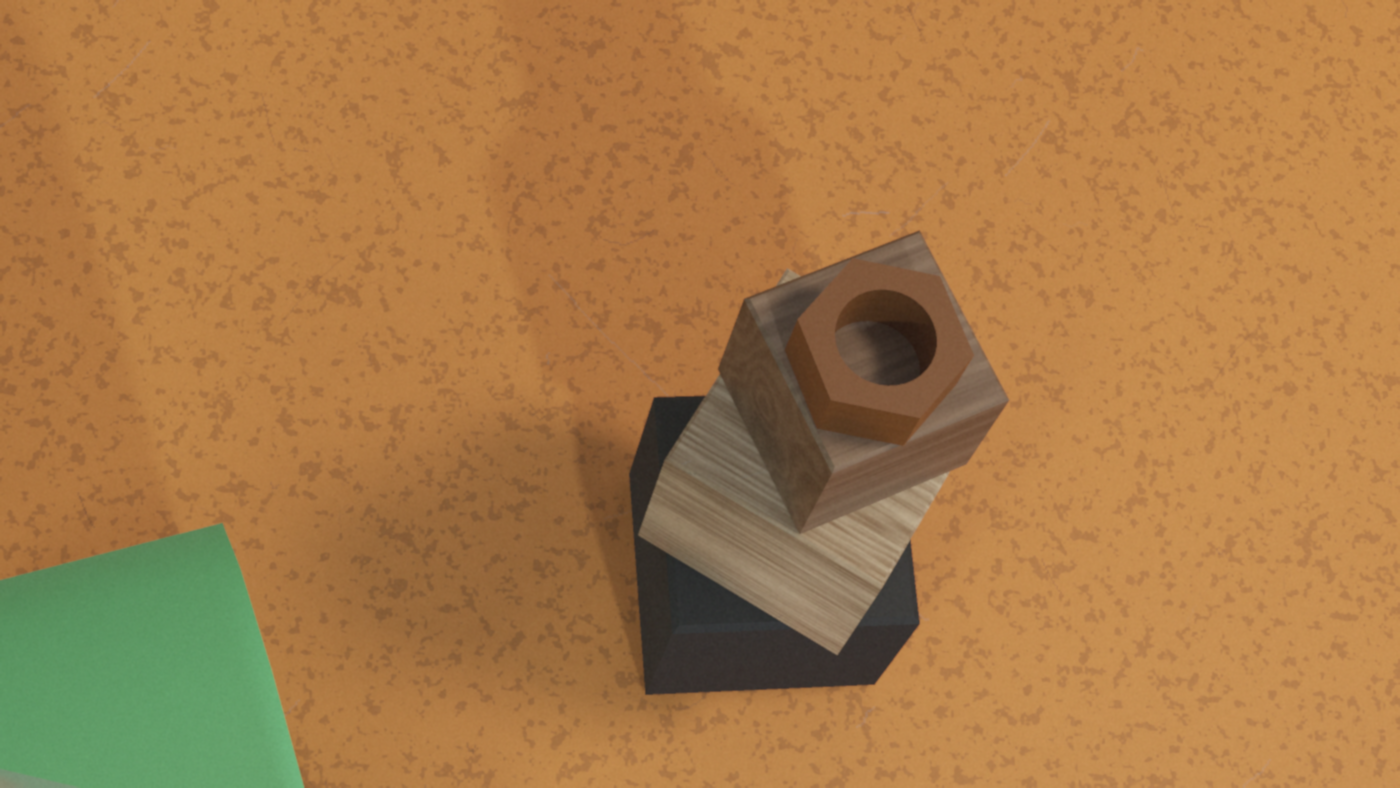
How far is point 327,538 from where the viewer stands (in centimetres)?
55.8

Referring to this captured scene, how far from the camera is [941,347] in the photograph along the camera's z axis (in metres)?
0.437

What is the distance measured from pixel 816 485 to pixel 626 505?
0.123 metres

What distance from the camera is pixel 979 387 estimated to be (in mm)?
450

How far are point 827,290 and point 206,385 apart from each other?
18.1cm

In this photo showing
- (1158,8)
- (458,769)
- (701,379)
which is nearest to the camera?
(458,769)

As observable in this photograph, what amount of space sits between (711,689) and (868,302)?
136 millimetres

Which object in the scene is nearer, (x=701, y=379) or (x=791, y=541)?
(x=791, y=541)

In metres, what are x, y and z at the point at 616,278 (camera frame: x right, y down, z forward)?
(-0.018, -0.025, 0.588)

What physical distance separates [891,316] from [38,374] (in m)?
0.206

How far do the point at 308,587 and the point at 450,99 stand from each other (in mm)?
118

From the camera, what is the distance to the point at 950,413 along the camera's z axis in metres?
0.448

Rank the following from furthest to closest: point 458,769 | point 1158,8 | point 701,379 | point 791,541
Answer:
point 1158,8 → point 701,379 → point 458,769 → point 791,541

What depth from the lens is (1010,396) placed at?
0.590m

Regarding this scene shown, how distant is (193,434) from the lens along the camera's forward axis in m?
0.562

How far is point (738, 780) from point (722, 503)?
0.095 m

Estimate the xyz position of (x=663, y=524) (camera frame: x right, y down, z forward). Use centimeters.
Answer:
(-0.7, 2.5, 50.3)

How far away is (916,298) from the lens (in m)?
0.439

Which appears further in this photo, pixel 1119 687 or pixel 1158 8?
pixel 1158 8

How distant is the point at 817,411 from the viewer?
1.443ft

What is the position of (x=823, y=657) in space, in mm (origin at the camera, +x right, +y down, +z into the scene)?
(25, 53, 536)

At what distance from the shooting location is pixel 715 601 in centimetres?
51.3
